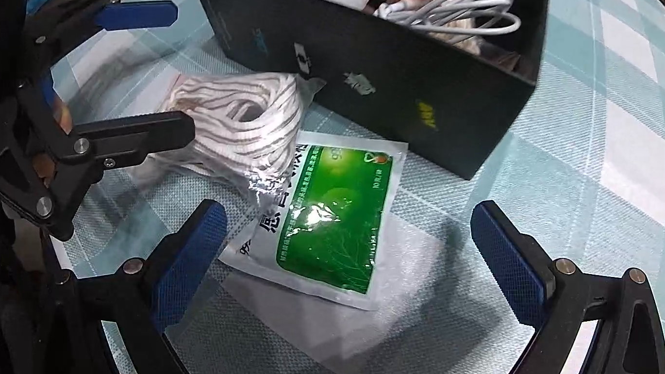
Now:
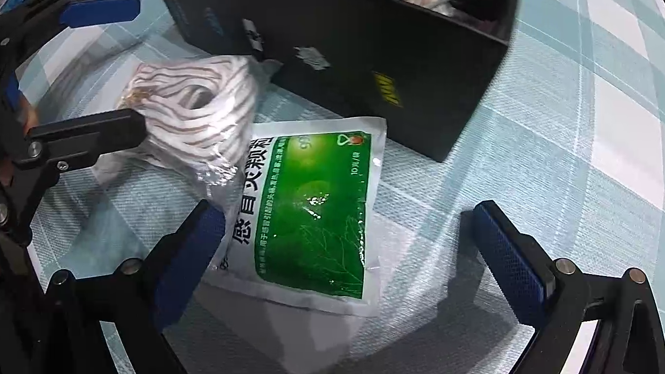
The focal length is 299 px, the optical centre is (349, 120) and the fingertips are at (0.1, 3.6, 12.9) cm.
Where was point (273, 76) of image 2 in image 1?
[316, 94]
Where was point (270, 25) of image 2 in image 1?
[318, 50]
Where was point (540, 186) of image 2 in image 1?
[554, 202]
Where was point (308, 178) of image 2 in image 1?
[336, 185]
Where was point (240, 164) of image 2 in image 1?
[286, 172]
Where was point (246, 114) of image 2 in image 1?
[294, 128]
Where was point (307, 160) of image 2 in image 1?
[336, 169]
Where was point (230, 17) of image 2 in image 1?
[276, 39]
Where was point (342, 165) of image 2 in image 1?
[366, 179]
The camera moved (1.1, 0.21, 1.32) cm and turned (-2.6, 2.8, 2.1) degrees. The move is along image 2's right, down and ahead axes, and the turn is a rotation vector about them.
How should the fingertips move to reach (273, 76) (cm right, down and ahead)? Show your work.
Same point in image 1: (316, 94)
Lens distortion: small
Without the rotation = (316, 94) rotated by (2.6, -2.8, -2.1) degrees = (300, 82)
Disparity in x = 300 − 273 = 27 px
Pixels from centre = 300 − 349 = -49 px
Depth = (focal length × move right − pixels from centre × move ahead) ÷ disparity = (299 × 1.1 − (-49) × 1.32) ÷ 27 = (328.9 − (-64.68)) ÷ 27 = 393.58 ÷ 27 = 14.6 cm
Right of the camera = (x − centre x) × depth ÷ focal length = (273 − 349) × 14.6 ÷ 299 = -3.7 cm
Down from the camera = (y − centre y) × depth ÷ focal length = (76 − 120) × 14.6 ÷ 299 = -2.1 cm
From the fingertips = (right, down, depth) − fingertips = (-3.7, -2.1, 14.6) − (0.1, 3.6, 12.9) = (-3.8, -5.7, 1.7) cm
Between the fingers? no
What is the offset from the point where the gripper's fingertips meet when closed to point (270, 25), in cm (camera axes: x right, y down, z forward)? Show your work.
Same point in image 1: (318, 50)
Lens distortion: too large to triangulate
Depth ≈ 11.0 cm
Right of the camera ≈ -3.1 cm
Down from the camera ≈ -3.7 cm
From the fingertips = (right, down, depth) − fingertips = (-3.1, -3.7, 11.0) − (0.1, 3.6, 12.9) = (-3.2, -7.3, -1.9) cm
Between the fingers? no
